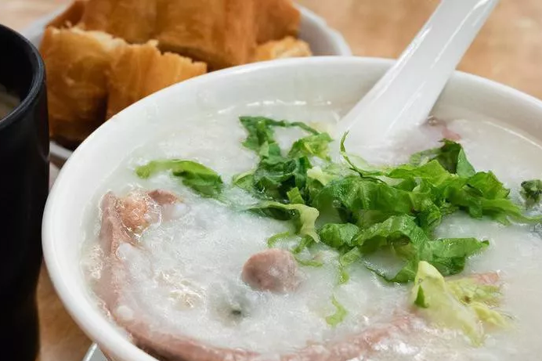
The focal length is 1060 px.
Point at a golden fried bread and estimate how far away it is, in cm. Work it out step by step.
Location: (77, 80)
Edge pixels: (73, 142), (80, 29)
Span in pixels = √((80 - 73)² + (142 - 29)²) = 113 px
Actual span ≈ 4.4 cm
Distance = focal length × actual span / span in pixels = 1060 × 4.4 / 113 = 41.3 cm
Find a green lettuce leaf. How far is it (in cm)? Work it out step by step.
Location: (415, 248)
Edge pixels: (354, 240), (487, 245)
Span in pixels = √((487 - 354)² + (245 - 240)²) = 133 px
Actual span ≈ 3.5 cm
Distance = focal length × actual span / span in pixels = 1060 × 3.5 / 133 = 27.9 cm
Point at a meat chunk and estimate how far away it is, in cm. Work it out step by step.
Location: (213, 355)
Edge pixels: (98, 286), (363, 357)
Span in pixels = √((363 - 98)² + (357 - 286)²) = 274 px
Actual span ≈ 6.3 cm
Distance = focal length × actual span / span in pixels = 1060 × 6.3 / 274 = 24.4 cm
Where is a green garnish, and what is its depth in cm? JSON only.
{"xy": [374, 213], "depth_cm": 28.7}
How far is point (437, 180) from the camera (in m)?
0.295
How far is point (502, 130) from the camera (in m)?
0.337
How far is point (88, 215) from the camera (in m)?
0.289
